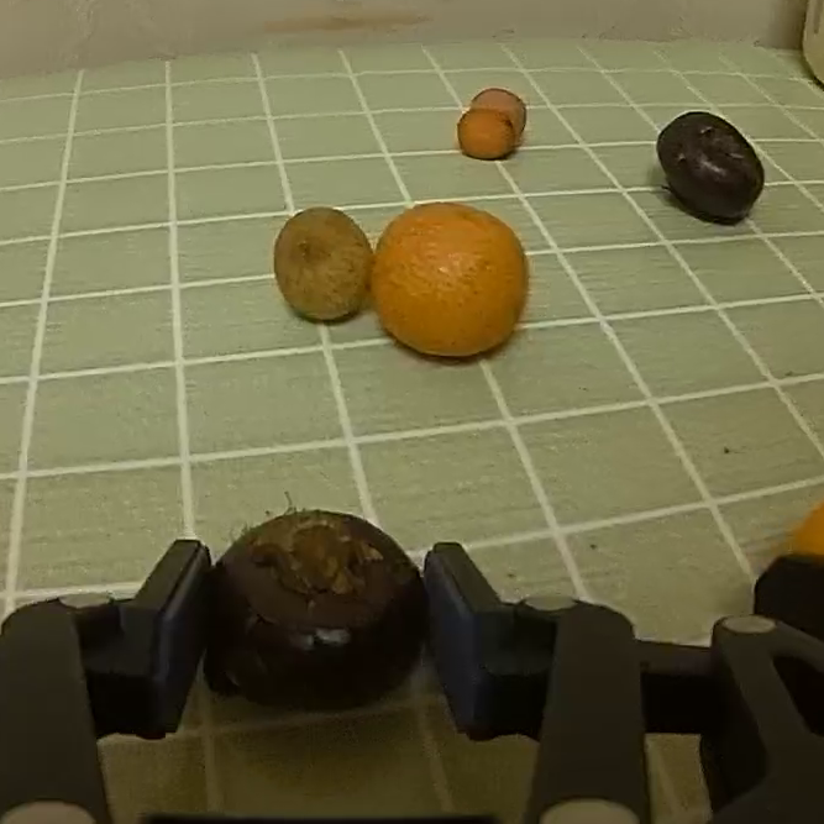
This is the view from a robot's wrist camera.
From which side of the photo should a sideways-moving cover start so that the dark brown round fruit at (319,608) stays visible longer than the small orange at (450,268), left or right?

right

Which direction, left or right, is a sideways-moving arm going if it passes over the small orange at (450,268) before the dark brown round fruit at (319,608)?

left

